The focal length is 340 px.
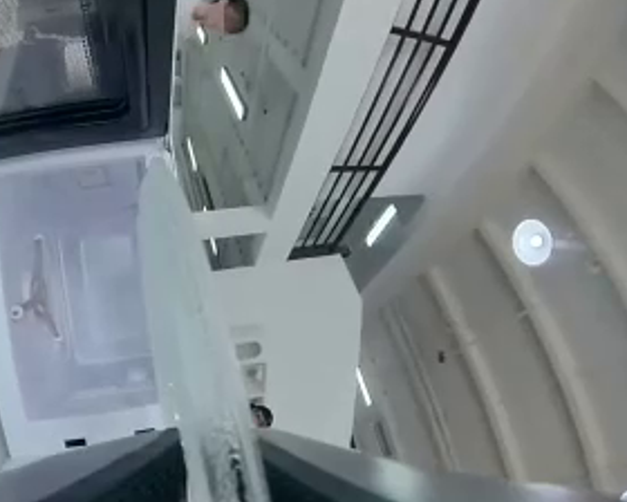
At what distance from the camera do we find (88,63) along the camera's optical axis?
0.725 ft

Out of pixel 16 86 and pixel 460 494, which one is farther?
pixel 16 86

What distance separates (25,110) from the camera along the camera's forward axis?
237 millimetres

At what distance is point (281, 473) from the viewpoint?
3.20 inches

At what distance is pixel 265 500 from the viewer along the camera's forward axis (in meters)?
0.085

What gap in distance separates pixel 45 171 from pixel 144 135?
131mm

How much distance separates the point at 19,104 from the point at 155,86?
14.1 cm

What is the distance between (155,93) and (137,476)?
0.938 feet

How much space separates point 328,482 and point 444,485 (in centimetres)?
2.9

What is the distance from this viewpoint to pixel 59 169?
308 millimetres

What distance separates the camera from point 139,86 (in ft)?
0.813

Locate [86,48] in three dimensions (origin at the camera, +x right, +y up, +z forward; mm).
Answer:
(-166, 167, 205)

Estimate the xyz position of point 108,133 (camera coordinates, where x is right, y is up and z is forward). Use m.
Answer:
(-0.199, 0.124, 0.290)

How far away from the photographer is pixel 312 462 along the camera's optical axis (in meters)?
0.083

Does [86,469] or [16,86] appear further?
[16,86]

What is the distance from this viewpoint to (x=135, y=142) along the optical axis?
1.061 ft

